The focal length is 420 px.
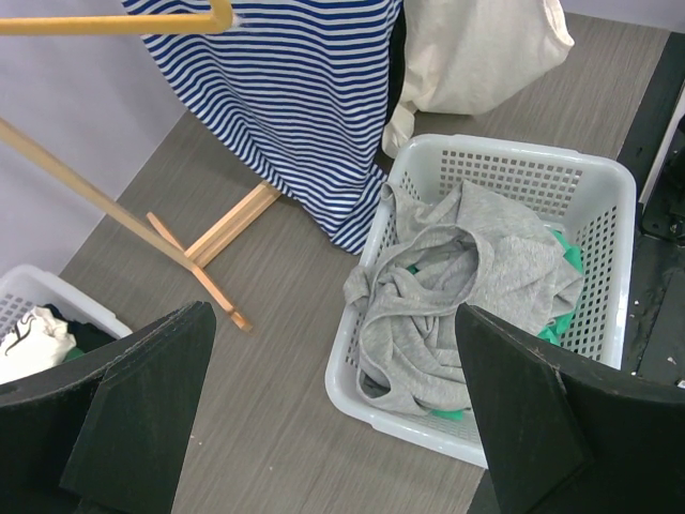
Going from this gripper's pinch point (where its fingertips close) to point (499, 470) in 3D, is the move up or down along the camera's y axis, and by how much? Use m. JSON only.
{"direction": "down", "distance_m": 0.038}

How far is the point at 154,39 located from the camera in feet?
1.506

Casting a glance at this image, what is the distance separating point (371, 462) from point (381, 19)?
466mm

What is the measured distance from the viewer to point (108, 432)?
81mm

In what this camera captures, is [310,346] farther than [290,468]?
Yes

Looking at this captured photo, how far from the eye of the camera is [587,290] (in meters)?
0.459

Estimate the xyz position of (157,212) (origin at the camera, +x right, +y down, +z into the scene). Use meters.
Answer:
(-0.312, -0.078, 0.704)

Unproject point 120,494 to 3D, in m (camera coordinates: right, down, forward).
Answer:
(-0.046, 0.048, 0.085)

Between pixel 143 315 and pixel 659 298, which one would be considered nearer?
pixel 659 298

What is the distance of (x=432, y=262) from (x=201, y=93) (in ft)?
1.152

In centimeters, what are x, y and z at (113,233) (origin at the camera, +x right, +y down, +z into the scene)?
(-38.8, -4.3, 70.7)

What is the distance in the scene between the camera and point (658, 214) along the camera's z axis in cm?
52.3

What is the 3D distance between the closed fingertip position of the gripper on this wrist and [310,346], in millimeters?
424

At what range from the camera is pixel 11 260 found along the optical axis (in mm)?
623

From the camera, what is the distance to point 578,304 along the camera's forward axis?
0.466 m

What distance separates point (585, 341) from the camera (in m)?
0.437

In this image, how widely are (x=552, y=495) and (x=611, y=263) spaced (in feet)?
1.373

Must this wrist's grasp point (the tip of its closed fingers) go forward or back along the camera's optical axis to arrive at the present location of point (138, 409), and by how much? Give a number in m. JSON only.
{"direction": "back", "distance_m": 0.056}

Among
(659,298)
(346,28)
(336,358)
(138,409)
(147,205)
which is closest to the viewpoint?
(138,409)

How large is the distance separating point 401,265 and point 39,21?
0.380 meters

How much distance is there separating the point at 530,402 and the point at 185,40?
0.506 meters

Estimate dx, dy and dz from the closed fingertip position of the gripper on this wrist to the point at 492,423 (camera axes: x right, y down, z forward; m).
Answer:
(0.044, 0.027, -0.035)

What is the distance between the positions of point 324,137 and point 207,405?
0.378m

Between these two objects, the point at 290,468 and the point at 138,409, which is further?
the point at 290,468

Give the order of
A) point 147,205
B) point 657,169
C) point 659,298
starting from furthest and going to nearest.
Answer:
point 147,205
point 657,169
point 659,298

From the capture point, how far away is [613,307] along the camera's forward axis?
0.404 meters

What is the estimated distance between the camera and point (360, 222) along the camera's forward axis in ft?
1.899
